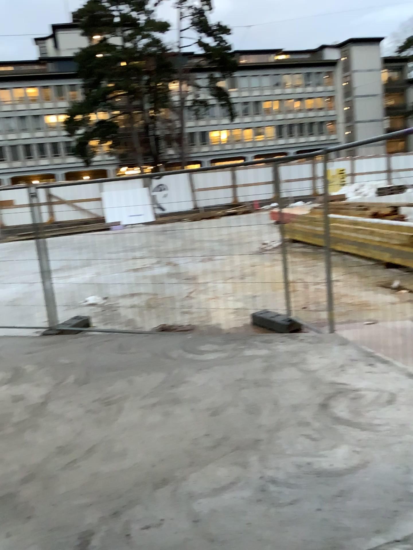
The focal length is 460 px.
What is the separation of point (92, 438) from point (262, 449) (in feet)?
3.59

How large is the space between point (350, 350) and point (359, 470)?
1724mm

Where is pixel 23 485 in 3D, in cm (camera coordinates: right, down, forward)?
(-97, 116, 244)

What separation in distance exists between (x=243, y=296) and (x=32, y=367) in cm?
223

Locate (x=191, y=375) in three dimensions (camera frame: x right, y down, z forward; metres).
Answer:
(-0.11, 0.87, 3.70)

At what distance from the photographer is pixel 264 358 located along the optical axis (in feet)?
12.8

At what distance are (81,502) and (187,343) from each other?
8.03ft

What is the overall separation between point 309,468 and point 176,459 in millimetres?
713

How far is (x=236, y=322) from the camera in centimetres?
482

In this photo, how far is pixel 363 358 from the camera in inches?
141

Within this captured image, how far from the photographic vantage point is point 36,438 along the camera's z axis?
9.78 ft

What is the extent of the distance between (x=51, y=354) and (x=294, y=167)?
10.2 feet

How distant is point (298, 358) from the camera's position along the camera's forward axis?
3.78 metres

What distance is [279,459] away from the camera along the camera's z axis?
2.36m

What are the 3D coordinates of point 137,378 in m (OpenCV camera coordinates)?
(-0.57, 0.91, 3.81)

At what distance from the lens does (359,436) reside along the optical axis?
8.17 feet

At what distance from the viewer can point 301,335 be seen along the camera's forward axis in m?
4.42

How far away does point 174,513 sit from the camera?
2049mm
